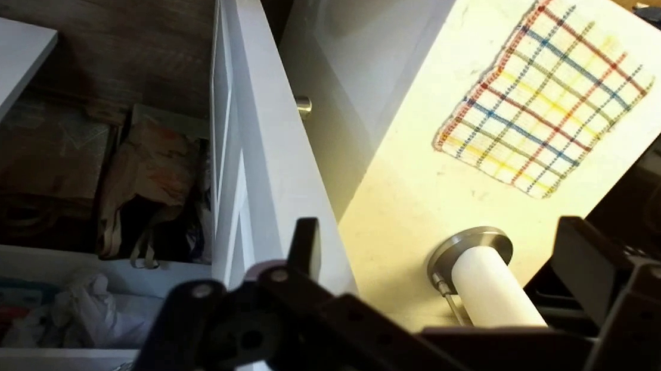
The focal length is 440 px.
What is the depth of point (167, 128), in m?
1.26
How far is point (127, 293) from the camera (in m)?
1.13
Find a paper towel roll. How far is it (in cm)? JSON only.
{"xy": [499, 306], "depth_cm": 73.3}
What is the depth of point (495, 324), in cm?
71.9
